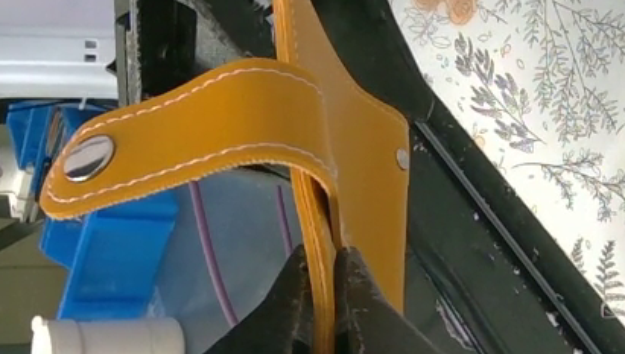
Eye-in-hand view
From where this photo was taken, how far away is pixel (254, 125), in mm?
Depth: 107mm.
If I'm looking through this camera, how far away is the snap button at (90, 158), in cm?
I'd say 10.5cm.
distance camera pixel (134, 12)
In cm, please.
20.1cm.
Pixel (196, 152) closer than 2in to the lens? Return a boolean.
False
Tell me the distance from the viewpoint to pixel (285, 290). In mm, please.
The depth is 111mm.
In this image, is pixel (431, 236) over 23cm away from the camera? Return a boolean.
True
